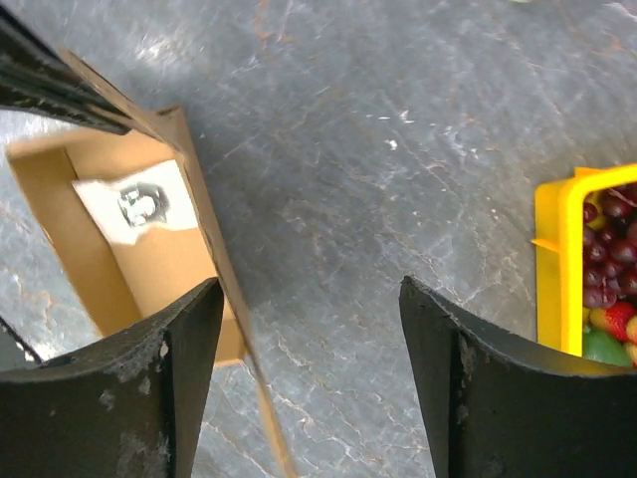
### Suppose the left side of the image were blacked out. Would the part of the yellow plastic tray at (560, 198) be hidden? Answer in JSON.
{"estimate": "no"}

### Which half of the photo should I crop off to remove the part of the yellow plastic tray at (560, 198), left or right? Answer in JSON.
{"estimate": "right"}

